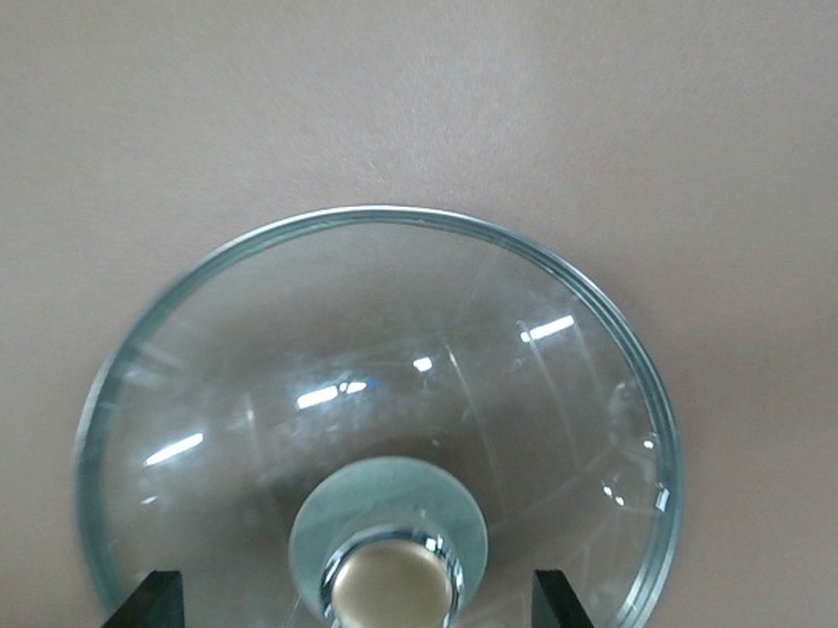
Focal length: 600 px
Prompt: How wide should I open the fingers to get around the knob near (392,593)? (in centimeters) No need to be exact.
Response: 6 cm

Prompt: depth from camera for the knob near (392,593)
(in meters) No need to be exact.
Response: 0.18 m

